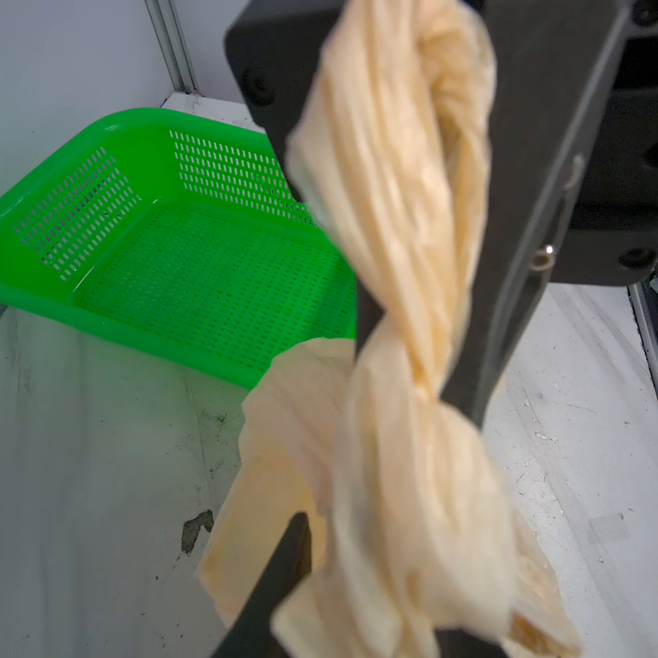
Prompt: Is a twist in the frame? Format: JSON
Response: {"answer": true}

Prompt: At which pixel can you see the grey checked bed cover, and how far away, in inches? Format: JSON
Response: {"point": null, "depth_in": null}

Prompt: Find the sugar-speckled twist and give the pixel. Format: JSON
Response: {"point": null}

